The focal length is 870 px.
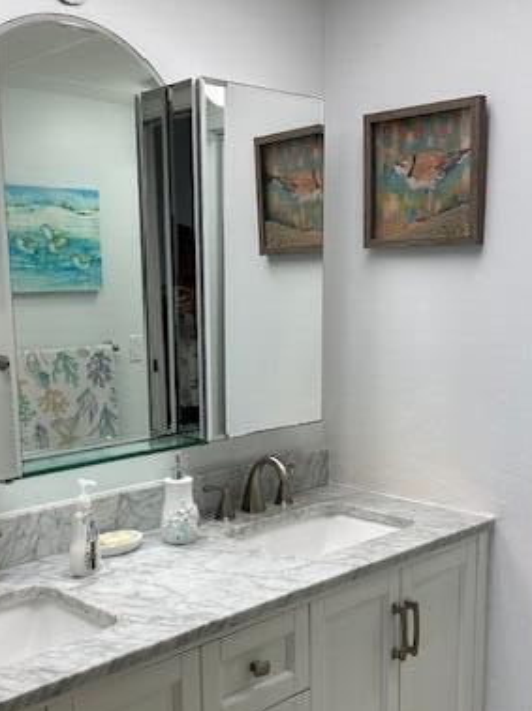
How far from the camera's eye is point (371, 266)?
2449mm

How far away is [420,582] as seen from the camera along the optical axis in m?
2.06

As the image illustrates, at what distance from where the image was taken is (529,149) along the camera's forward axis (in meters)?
2.13

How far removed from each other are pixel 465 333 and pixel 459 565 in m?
0.58

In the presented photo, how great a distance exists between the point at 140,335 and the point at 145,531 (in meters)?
0.48

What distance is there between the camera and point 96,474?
2033mm

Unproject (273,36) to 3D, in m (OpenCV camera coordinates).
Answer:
(0.02, -0.83, 2.38)

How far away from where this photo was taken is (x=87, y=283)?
76.5 inches

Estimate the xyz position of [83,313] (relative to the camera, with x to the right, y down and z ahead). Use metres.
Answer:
(-0.40, -0.09, 1.94)

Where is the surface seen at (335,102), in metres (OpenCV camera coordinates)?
(0.19, -0.69, 2.51)

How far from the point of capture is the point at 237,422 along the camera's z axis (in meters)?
2.29

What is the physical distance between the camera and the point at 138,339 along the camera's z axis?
2.05 meters

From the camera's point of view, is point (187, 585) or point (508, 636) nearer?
point (187, 585)

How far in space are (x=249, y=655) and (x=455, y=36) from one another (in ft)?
5.12

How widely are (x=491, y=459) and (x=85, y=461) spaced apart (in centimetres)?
102

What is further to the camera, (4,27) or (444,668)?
(444,668)

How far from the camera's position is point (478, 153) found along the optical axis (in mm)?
2186

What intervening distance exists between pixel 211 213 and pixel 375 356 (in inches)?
24.6

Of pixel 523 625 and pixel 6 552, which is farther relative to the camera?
pixel 523 625

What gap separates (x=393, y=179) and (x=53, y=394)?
1.07 metres

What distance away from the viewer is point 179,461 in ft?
7.18
